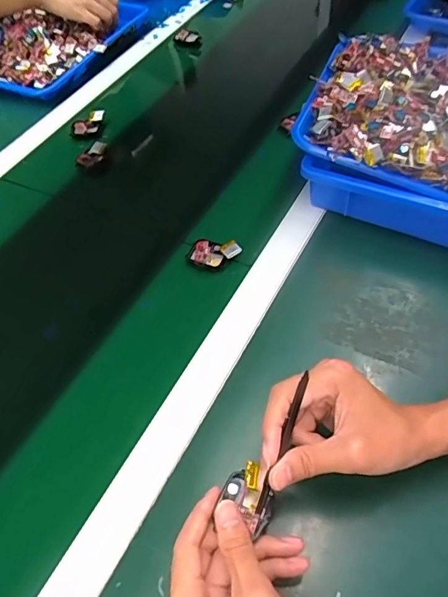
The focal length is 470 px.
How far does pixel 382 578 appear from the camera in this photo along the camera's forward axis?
348 mm

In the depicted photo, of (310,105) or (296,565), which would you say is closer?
(296,565)

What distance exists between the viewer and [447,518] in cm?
36.5

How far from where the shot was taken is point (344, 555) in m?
0.357

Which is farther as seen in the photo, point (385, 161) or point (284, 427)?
point (385, 161)

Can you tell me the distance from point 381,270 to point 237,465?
0.266 meters

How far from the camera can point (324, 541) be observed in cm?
36.3

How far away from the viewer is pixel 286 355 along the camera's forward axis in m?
0.459

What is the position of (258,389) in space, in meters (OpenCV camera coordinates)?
(0.033, 0.085, 0.440)

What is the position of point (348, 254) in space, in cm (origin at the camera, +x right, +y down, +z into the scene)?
(14.3, -5.0, 53.6)

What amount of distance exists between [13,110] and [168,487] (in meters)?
0.689

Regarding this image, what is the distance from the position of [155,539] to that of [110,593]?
0.156 feet

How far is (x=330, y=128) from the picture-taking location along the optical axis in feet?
1.681

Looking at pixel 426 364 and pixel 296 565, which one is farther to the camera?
pixel 426 364

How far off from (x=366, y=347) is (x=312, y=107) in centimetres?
28.4

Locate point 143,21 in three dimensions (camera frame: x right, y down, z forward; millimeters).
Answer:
(-155, -536, 905)

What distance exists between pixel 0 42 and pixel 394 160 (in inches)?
29.79

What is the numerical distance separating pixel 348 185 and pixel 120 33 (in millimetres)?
587

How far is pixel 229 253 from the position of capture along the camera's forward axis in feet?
1.756

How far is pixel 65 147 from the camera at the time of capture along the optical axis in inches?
27.89

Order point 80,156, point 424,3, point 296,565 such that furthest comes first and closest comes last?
point 424,3
point 80,156
point 296,565

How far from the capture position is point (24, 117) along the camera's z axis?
0.769m

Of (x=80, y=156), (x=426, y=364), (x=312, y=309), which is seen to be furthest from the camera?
(x=80, y=156)
